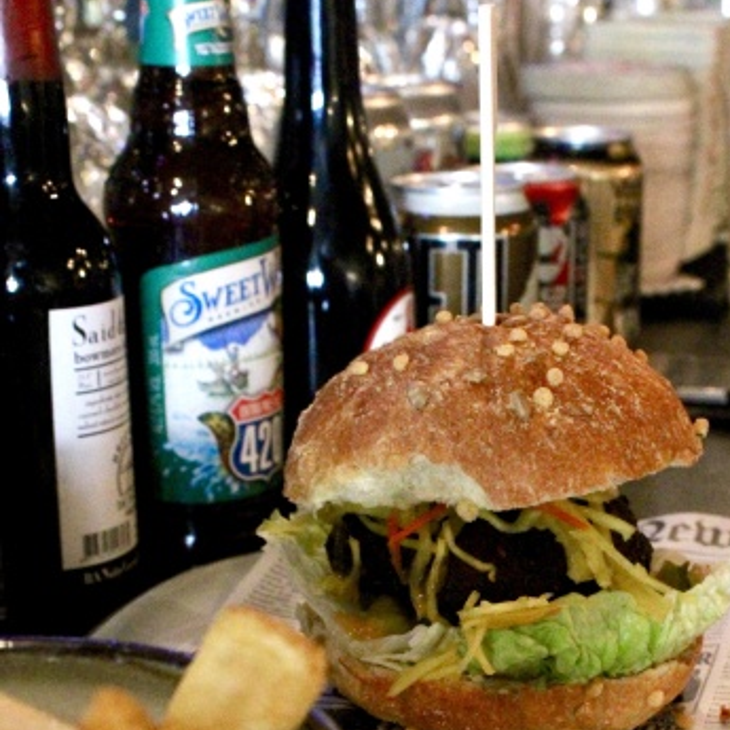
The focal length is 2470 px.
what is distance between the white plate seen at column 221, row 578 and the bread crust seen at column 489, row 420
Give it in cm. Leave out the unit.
13.7
